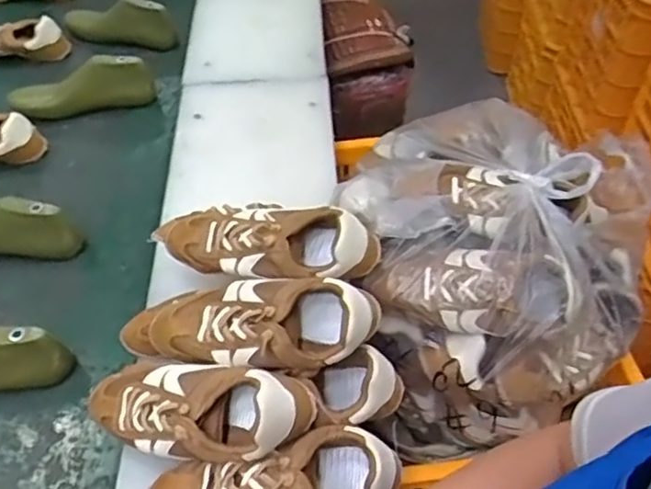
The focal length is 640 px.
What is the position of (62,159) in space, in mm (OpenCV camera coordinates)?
(-434, -140, 1052)

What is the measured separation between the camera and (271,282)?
645 mm

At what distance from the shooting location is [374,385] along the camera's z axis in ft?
2.02

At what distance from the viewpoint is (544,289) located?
2.214 ft

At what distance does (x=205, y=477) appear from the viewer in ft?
1.94

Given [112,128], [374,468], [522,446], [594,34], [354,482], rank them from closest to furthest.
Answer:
[522,446]
[374,468]
[354,482]
[112,128]
[594,34]

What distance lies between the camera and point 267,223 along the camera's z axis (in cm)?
67.1

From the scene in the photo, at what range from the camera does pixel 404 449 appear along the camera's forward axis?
0.76 metres

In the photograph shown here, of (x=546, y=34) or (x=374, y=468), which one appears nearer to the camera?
(x=374, y=468)

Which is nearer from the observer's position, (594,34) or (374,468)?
(374,468)

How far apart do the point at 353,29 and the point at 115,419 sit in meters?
1.14

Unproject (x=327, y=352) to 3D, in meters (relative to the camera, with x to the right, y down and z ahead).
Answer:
(0.002, 0.105, 0.619)

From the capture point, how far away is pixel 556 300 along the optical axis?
67.4cm

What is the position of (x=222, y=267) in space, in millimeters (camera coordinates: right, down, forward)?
(-109, 25, 678)

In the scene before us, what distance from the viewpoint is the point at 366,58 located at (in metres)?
1.42

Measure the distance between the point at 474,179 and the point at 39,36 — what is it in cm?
88.3

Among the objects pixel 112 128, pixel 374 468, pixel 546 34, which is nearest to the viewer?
pixel 374 468

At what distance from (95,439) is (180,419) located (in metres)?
0.18

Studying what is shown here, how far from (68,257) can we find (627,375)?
754 mm

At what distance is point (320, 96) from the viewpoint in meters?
1.05

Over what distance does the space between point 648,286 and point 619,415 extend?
1076 millimetres

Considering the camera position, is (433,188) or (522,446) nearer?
(522,446)

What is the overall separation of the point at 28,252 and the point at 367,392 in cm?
51.1
